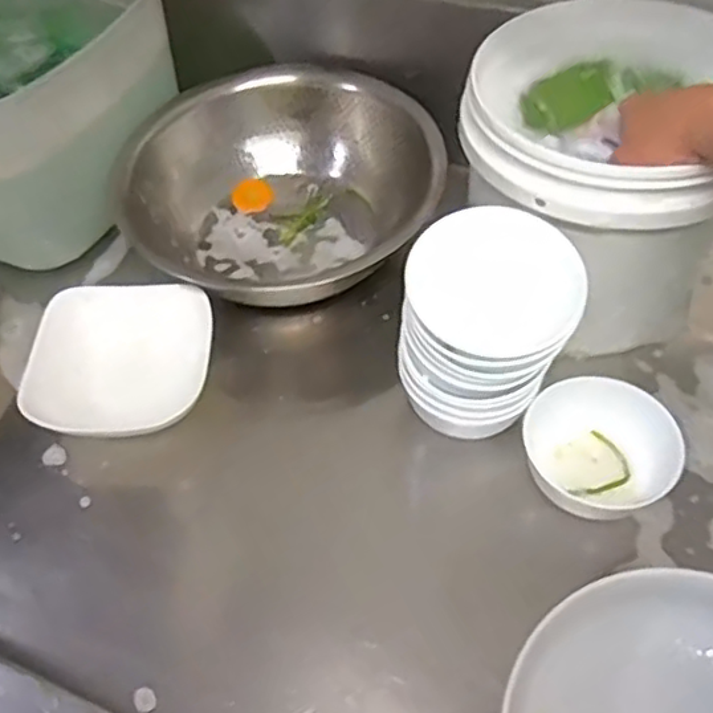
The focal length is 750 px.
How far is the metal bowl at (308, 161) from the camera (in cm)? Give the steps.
Edge pixels: (110, 180), (447, 180)
Real size ≈ 32.7 cm
Size in pixels = 447 − 110 = 337 px
Depth = focal length × real size / size in pixels = 750 × 32.7 / 337 = 72.8 cm
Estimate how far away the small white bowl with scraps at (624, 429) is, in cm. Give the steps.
Edge pixels: (523, 447), (686, 447)
Real size ≈ 12.1 cm
Size in pixels = 686 − 523 = 163 px
Depth = focal length × real size / size in pixels = 750 × 12.1 / 163 = 55.7 cm
